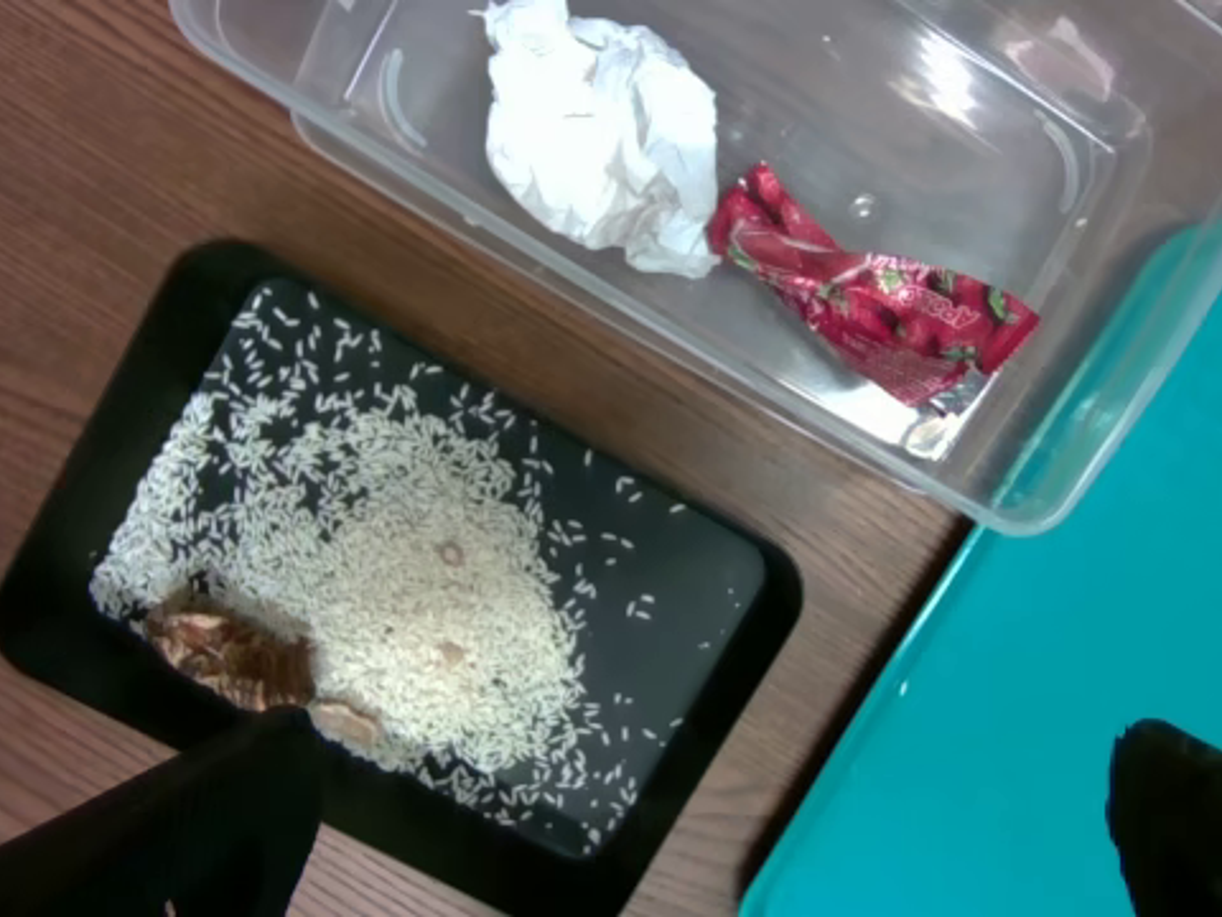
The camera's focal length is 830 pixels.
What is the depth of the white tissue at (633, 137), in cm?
30.8
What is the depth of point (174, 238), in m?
0.335
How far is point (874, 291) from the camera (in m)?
0.317
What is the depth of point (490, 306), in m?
0.347
